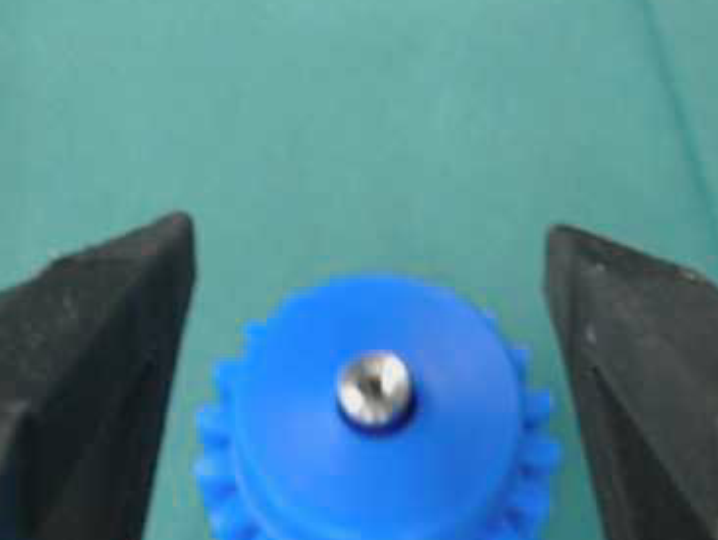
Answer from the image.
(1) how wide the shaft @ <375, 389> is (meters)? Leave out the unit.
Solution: 0.012
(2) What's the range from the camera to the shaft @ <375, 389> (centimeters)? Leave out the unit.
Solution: 21.0
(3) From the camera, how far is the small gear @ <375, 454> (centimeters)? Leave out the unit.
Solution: 20.8
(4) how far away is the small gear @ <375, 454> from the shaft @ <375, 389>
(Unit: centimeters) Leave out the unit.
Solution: 1.0
